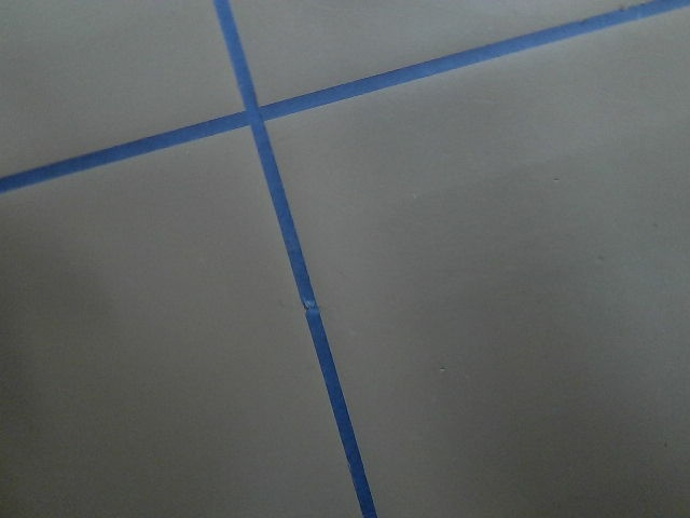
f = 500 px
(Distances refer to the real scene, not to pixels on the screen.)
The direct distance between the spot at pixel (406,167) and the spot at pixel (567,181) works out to 11.4 centimeters.
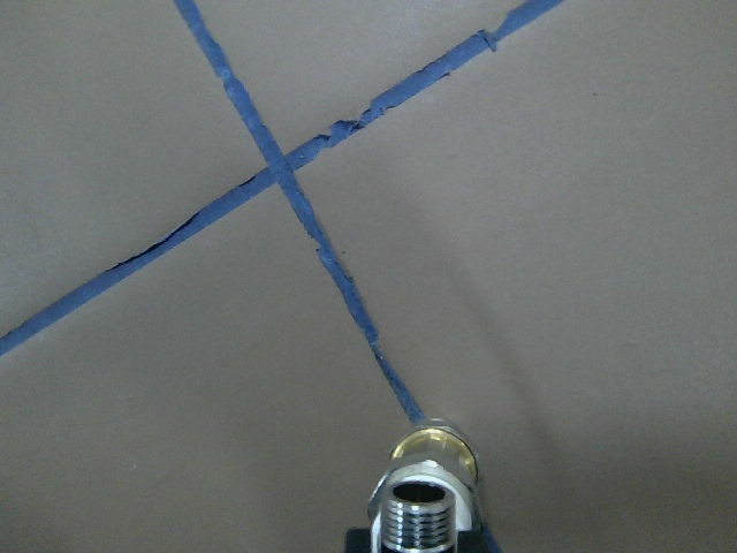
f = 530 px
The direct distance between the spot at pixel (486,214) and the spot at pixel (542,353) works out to 7.4 centimeters.
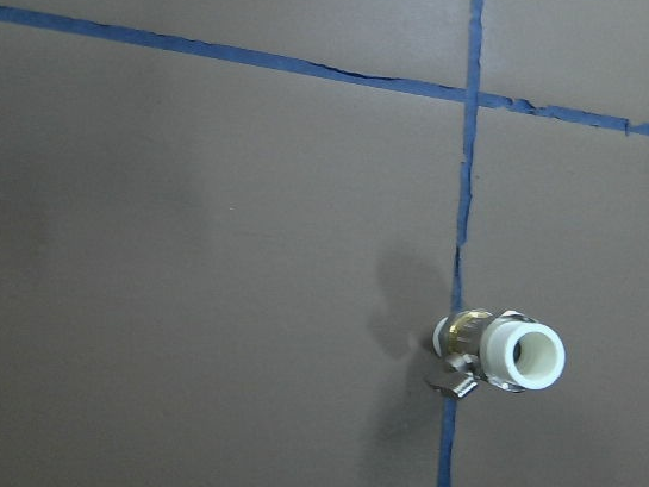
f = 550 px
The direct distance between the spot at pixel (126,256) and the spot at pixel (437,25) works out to 25.9 centimeters.
